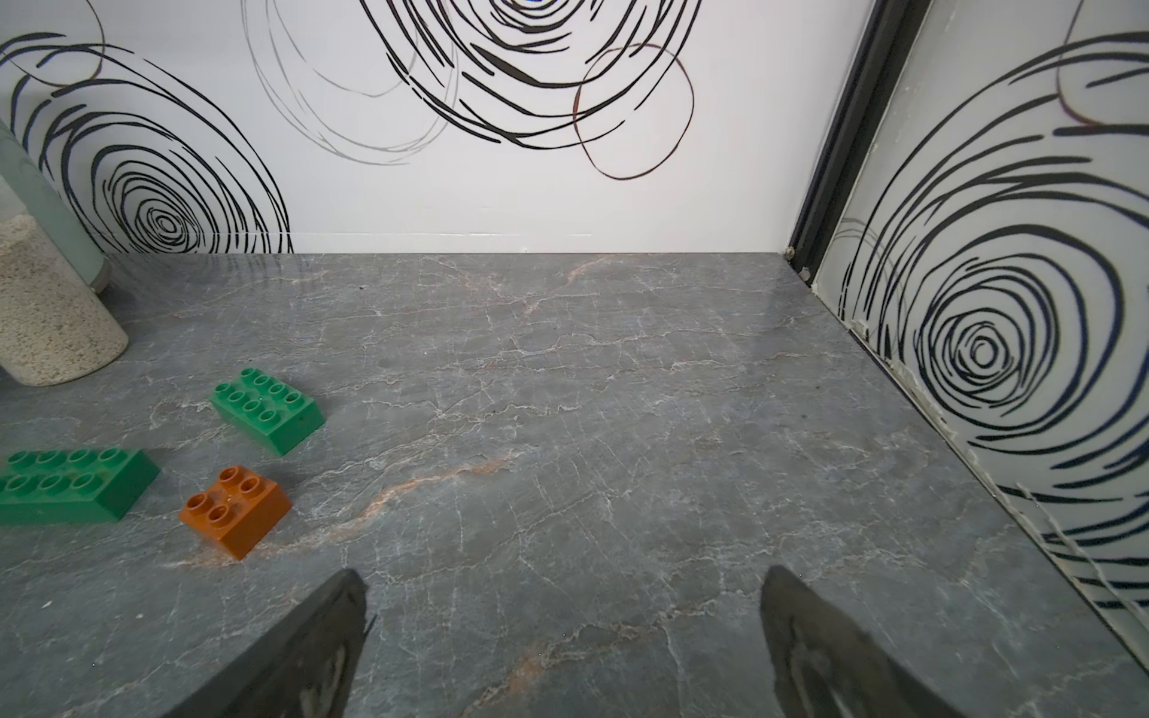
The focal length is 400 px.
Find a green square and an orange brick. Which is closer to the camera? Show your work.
Green square: at (257, 402), depth ≈ 24.7 cm
Orange brick: at (233, 514), depth ≈ 19.6 cm
Compare the depths: 19.6 < 24.7
Closer to the camera: orange brick
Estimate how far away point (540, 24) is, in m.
0.38
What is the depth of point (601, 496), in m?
0.23
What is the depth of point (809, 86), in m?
0.40
